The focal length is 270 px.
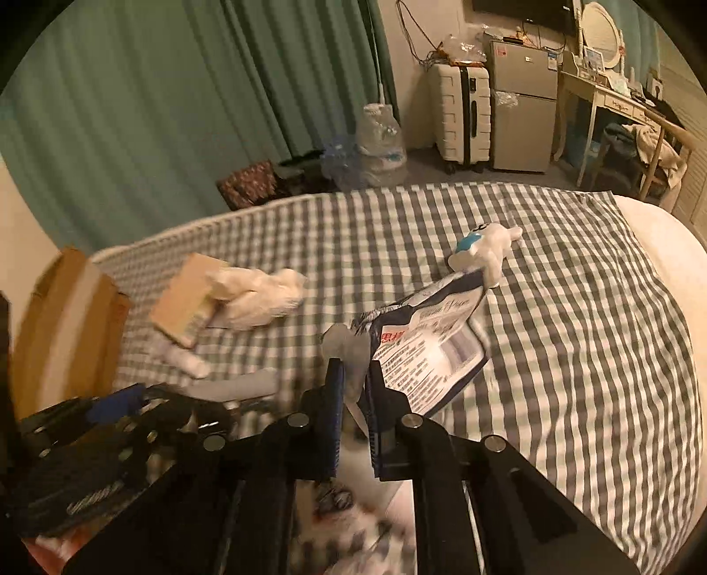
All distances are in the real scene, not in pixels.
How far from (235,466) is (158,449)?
0.264ft

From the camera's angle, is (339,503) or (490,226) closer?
(339,503)

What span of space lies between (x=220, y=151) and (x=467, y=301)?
1469mm

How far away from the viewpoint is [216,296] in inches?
9.17

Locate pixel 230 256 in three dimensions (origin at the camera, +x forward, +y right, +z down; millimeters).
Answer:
(304, -150, -47)

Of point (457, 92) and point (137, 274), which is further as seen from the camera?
point (457, 92)

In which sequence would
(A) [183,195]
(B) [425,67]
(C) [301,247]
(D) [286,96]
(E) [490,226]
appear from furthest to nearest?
1. (D) [286,96]
2. (B) [425,67]
3. (A) [183,195]
4. (C) [301,247]
5. (E) [490,226]

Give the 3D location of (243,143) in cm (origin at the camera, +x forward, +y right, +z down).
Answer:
(134.4, -66.2, -90.0)

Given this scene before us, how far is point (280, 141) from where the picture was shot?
5.183 ft

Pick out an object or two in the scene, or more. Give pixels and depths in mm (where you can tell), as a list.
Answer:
- tissue paper pack (428, 349): 154 mm
- water jug (379, 141)
- small white plush toy (484, 247): 194 mm

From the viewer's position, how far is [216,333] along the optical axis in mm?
247

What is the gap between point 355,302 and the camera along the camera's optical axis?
0.23 m

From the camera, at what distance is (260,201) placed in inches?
51.00

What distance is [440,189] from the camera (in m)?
0.28

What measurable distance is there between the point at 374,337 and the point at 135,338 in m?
0.34

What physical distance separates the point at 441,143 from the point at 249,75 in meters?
1.25

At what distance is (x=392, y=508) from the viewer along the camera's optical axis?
134 millimetres

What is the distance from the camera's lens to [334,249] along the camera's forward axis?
27.2cm
